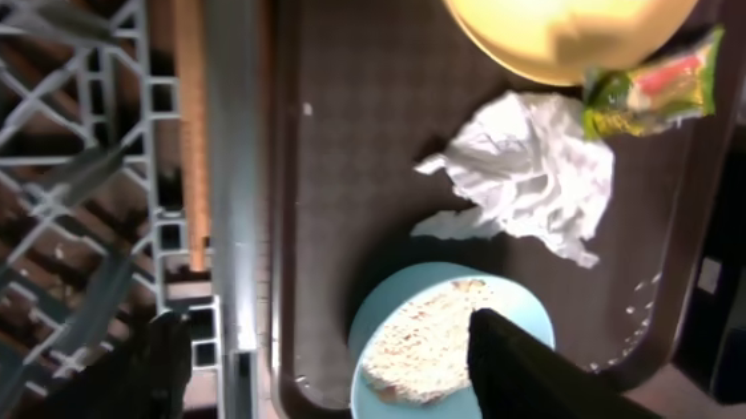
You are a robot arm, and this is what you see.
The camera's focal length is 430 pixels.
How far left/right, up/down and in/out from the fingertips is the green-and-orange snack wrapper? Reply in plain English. 19.5 centimeters right, 0.1 centimeters up and 18.7 centimeters forward from the fingertips.
